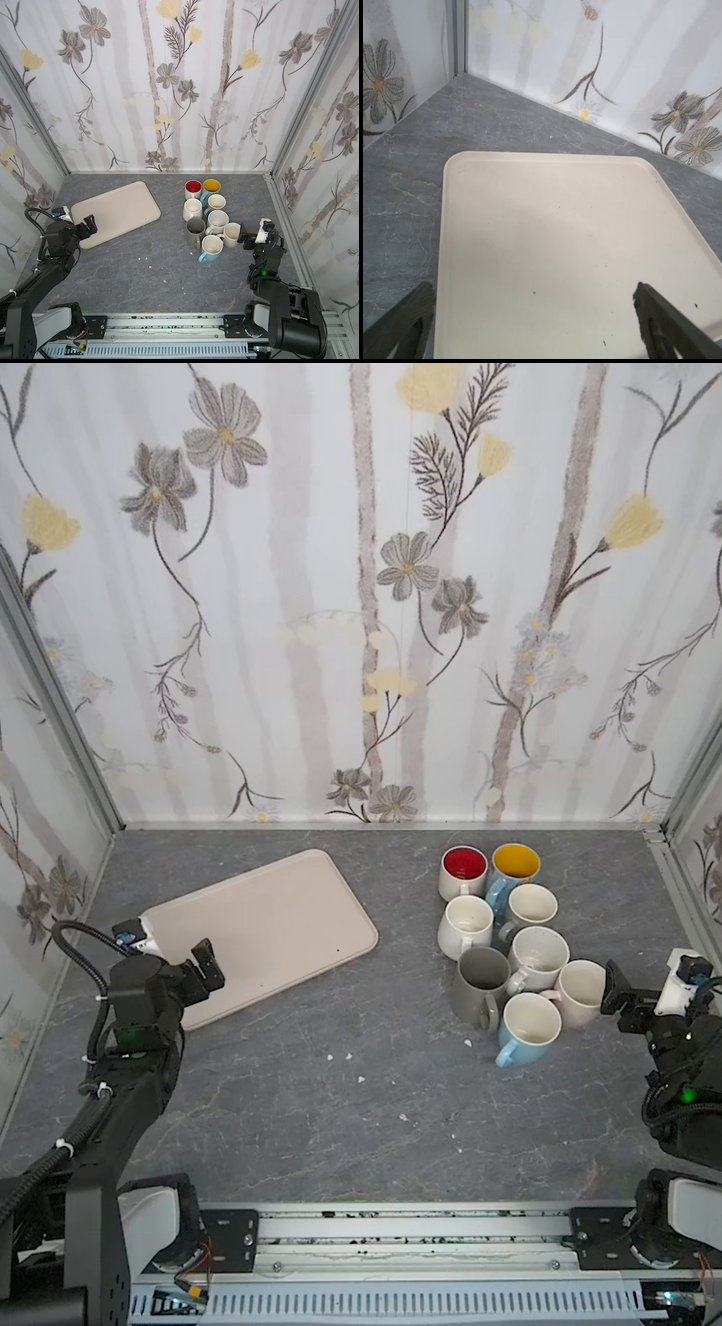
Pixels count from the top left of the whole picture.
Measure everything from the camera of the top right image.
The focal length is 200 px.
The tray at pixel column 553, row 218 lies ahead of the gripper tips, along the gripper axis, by 6.4 inches.
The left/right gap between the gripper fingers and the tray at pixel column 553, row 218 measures 1.0 inches to the right.
